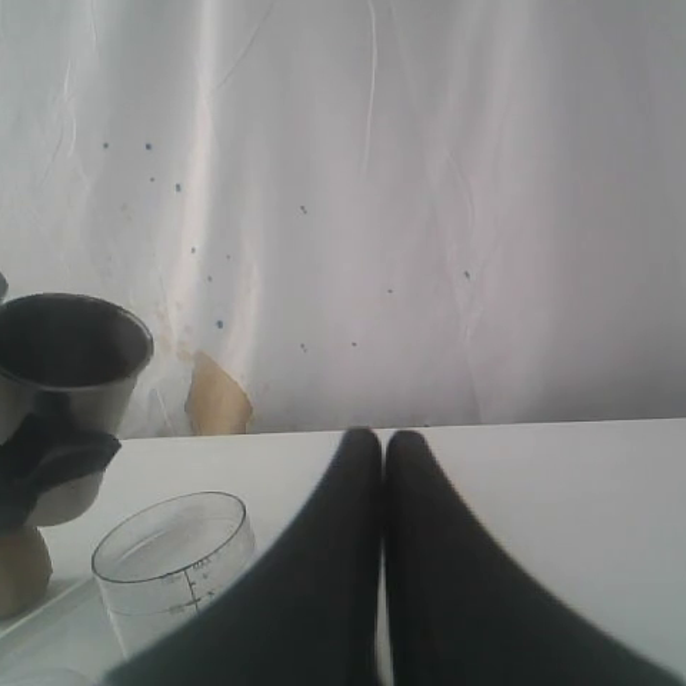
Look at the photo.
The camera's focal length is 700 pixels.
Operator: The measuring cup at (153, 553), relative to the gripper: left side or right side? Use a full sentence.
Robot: With respect to the fingers, the measuring cup at (153, 553) is located on the left.
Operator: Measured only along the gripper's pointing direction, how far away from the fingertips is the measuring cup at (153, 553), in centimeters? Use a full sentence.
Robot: The forward offset of the measuring cup at (153, 553) from the gripper's fingertips along the gripper's axis is 29.0 centimeters.
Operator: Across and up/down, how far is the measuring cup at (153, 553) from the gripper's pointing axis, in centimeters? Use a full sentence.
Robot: To center the measuring cup at (153, 553) on the tool axis, the gripper moves 14.5 centimeters to the left and 24.4 centimeters down.
